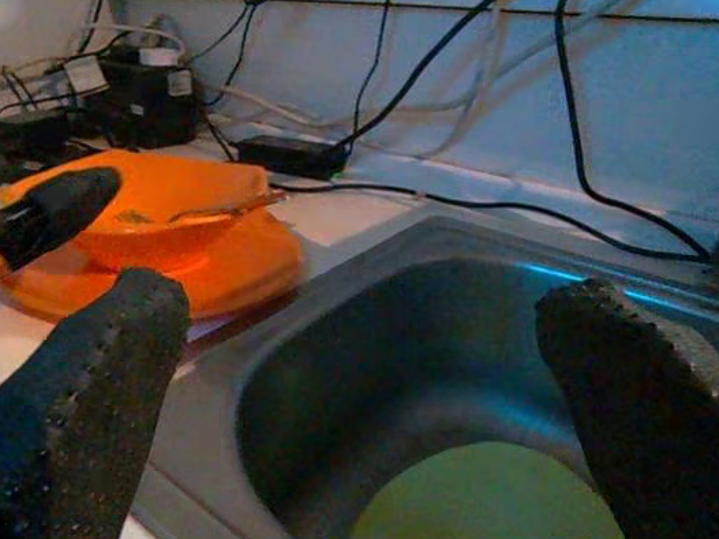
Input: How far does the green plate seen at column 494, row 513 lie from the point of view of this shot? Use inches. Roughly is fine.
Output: Maybe 17 inches.
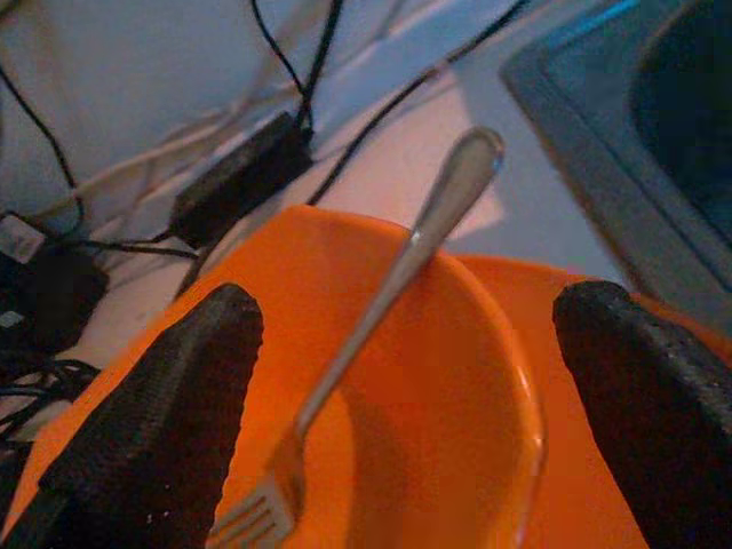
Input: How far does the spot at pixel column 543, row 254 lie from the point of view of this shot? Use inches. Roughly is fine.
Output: Maybe 8 inches.
